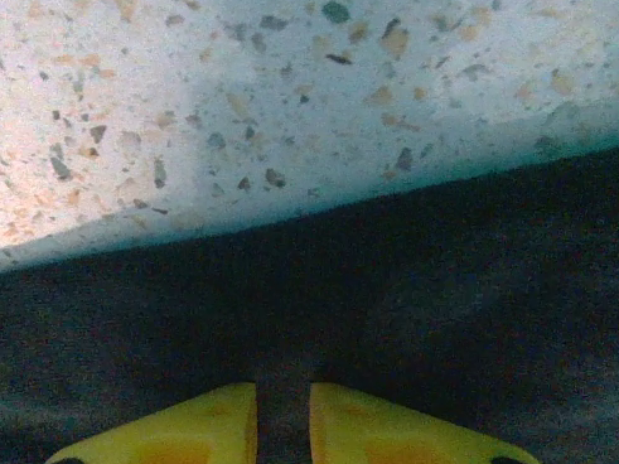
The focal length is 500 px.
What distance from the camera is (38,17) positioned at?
64mm

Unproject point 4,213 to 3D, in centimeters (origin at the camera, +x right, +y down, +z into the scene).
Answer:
(-5.1, -0.3, 7.9)

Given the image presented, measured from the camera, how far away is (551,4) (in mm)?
61

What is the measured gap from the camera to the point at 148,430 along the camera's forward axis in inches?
2.77

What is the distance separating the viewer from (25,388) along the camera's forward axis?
9.0 centimetres

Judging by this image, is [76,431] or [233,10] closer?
[233,10]

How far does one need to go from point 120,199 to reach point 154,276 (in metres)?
0.01

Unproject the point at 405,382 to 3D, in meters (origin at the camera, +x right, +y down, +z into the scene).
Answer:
(0.017, 0.027, 0.089)

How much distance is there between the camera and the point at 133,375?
89 millimetres

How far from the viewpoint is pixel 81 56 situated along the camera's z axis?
0.217 feet

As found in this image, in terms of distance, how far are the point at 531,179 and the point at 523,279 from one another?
0.02 metres

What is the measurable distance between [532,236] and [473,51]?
2.9 cm

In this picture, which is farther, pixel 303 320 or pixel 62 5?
pixel 303 320

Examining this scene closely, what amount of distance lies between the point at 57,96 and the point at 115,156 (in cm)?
1.2

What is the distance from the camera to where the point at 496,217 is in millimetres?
75

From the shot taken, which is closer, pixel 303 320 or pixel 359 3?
pixel 359 3

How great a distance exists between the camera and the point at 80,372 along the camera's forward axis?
0.09 meters

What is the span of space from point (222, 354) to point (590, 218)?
0.06 meters

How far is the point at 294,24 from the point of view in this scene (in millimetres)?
63

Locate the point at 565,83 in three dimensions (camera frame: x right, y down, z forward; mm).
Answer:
(33, -19, 65)

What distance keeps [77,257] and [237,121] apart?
3.8cm
